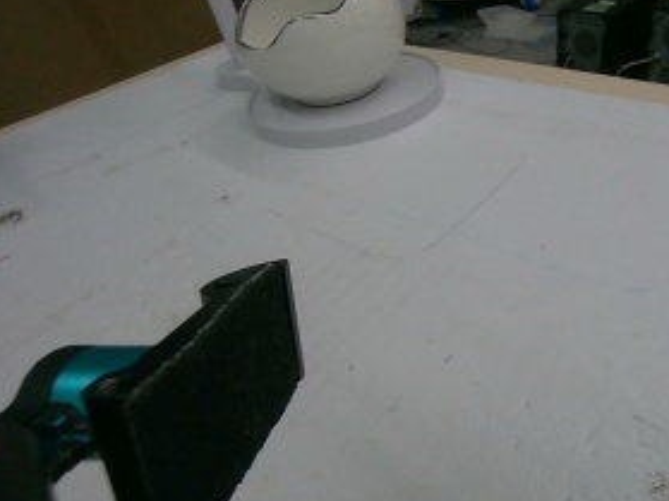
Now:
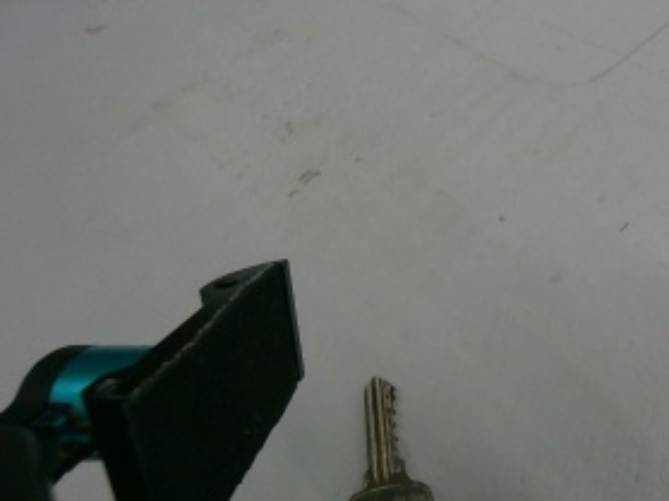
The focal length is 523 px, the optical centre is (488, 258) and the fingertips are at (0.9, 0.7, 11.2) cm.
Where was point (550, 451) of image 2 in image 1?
out of view
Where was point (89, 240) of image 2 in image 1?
out of view
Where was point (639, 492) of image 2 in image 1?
out of view
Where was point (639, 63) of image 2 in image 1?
[461, 233]
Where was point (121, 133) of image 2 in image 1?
[15, 344]
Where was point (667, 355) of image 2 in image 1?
[481, 455]
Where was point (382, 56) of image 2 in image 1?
[259, 251]
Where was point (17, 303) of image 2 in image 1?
out of view
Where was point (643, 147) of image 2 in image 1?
[464, 295]
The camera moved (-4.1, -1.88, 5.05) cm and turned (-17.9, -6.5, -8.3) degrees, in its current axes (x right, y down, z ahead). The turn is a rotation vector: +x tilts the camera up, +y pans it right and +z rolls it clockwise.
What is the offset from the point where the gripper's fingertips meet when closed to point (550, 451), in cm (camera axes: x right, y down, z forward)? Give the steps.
In image 1: out of view, so can't triangulate
Estimated depth ≈ 15.0 cm
Right of the camera = (x - centre x) · depth / focal length = (550 - 488) · 15.0 / 523 = 1.8 cm
Down from the camera = (y - centre y) · depth / focal length = (451 - 258) · 15.0 / 523 = 5.5 cm
Offset = (right, down, depth) - fingertips = (1.8, 5.5, 15.0) - (0.9, 0.7, 11.2) = (0.9, 4.8, 3.8) cm
Between the fingers? no
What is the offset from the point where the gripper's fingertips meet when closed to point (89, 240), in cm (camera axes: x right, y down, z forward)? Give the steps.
In image 1: out of view, so can't triangulate
Estimated depth ≈ 20.7 cm
Right of the camera ≈ -16.0 cm
Down from the camera ≈ -0.7 cm
Offset = (right, down, depth) - fingertips = (-16.0, -0.7, 20.7) - (0.9, 0.7, 11.2) = (-16.9, -1.4, 9.5) cm
Between the fingers? no
